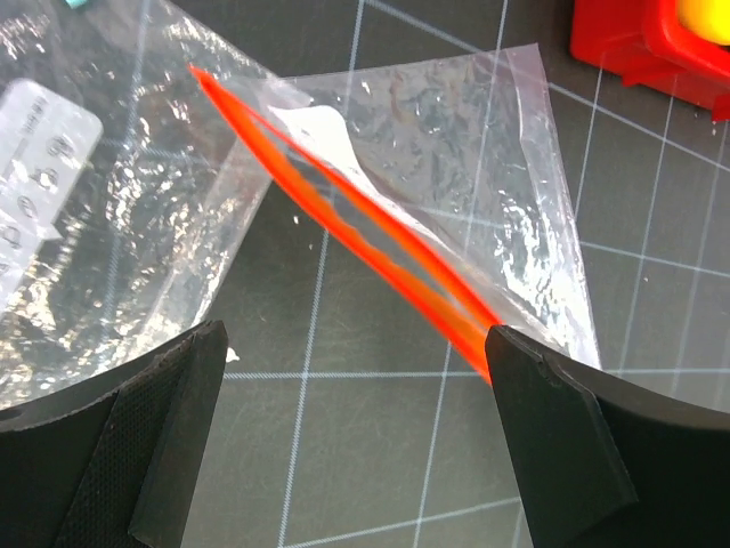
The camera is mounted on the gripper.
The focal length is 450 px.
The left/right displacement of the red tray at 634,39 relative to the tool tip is 17.7 centimeters right.
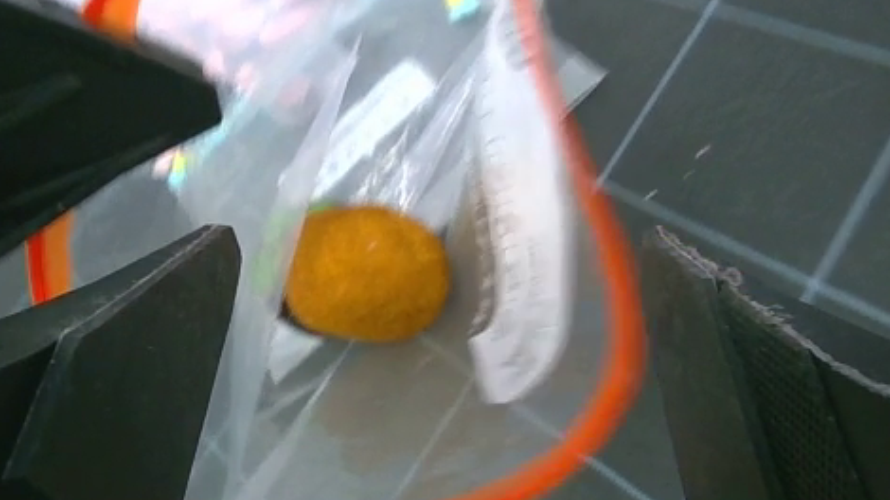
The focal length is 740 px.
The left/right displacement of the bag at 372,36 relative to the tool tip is 4.6 centimeters left.
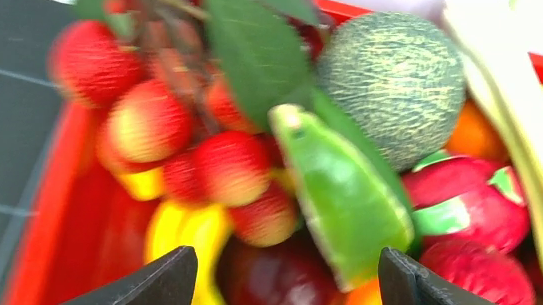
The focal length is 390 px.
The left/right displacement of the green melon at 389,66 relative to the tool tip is 6.4 centimeters right.
